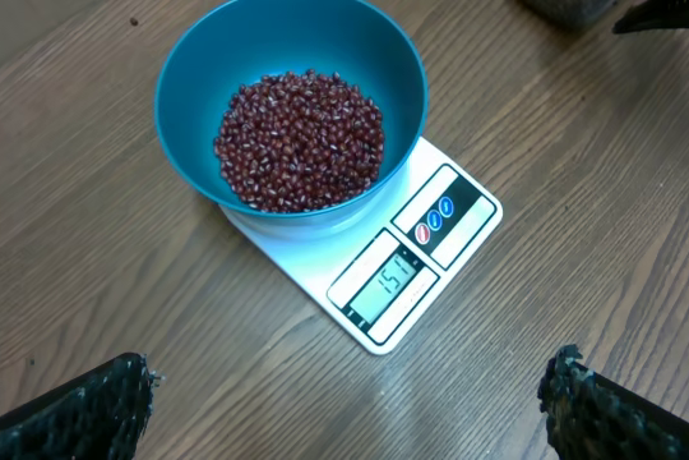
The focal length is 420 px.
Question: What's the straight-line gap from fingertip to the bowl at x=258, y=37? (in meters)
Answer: Distance is 0.276 m.

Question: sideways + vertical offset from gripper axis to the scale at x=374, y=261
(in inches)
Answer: Aligning the claw with the scale at x=374, y=261 in the gripper frame takes 0.5 in to the right and 3.2 in down.

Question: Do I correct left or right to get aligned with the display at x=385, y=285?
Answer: Right, as far as I can tell.

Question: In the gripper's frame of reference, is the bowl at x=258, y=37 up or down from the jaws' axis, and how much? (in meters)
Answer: In the gripper's frame, the vertical correction needed to align with the bowl at x=258, y=37 is 0.066 m up.

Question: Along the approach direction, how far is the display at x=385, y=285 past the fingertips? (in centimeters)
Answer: About 18.1 cm, forward only.

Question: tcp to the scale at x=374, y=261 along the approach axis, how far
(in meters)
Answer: Around 0.192 m to go.

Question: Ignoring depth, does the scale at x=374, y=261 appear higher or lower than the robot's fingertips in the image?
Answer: The scale at x=374, y=261 is higher in the image.

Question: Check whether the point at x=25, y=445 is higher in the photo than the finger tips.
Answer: No.

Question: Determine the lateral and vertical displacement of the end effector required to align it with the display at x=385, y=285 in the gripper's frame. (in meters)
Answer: It's 0.022 m to the right and 0.095 m down in the gripper's frame.

